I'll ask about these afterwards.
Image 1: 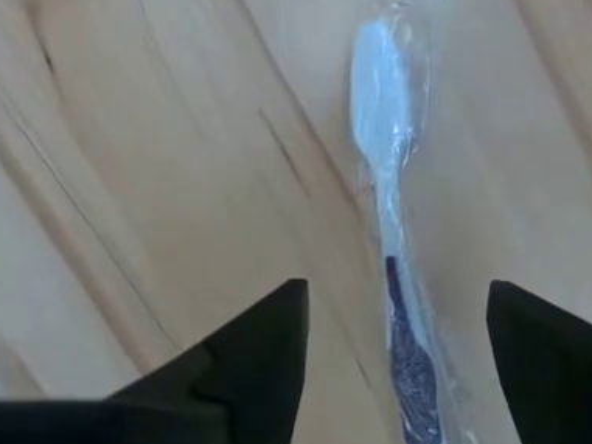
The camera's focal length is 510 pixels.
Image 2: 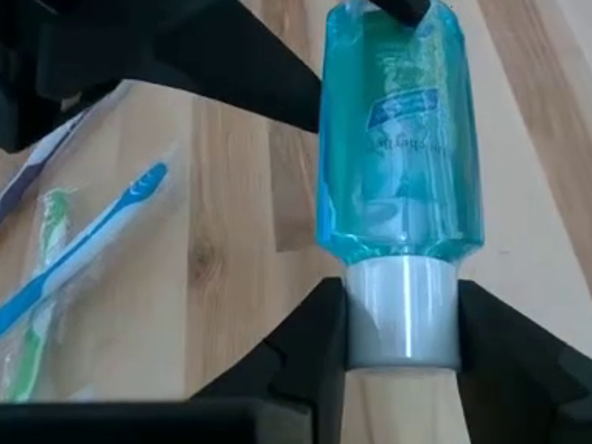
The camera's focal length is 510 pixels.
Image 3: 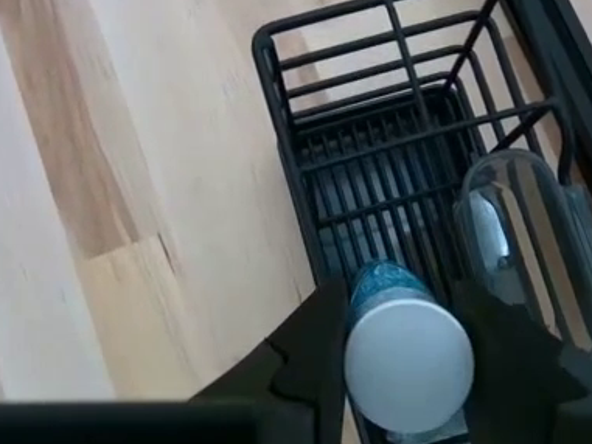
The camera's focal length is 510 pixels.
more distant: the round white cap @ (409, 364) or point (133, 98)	point (133, 98)
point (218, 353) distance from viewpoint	0.200 m
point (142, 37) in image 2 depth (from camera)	0.132 m
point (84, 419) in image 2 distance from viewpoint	0.037 m
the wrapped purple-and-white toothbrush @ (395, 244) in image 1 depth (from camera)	0.131 m
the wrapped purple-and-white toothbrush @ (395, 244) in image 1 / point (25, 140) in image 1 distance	0.097 m
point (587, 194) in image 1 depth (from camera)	0.126 m
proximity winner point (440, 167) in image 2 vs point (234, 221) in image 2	point (440, 167) in image 2
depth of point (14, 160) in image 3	0.218 m
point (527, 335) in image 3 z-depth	0.074 m
